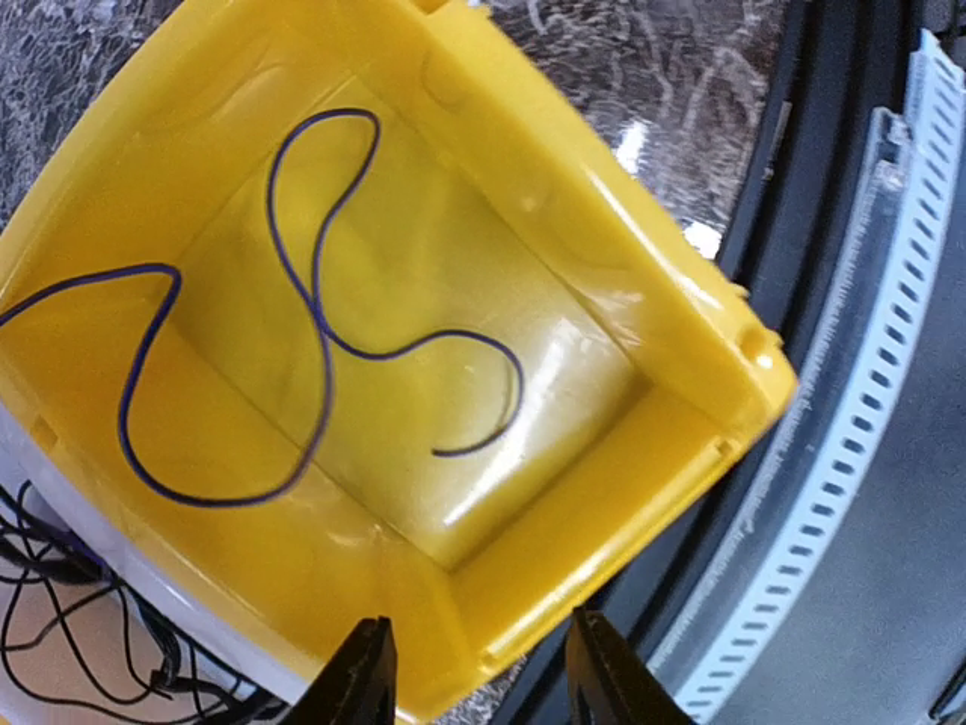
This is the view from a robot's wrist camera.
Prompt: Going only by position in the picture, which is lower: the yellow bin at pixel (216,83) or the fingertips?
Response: the fingertips

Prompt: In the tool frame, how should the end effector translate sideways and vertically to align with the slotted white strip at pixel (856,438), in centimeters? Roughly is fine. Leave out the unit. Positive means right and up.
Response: 17, -2

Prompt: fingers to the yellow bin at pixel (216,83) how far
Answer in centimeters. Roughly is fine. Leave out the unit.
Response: 12

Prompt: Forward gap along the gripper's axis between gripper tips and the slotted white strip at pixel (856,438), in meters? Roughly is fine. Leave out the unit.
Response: 0.10

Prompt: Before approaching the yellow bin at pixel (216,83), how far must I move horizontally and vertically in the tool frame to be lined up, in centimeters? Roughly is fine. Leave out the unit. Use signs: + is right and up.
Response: -5, 10

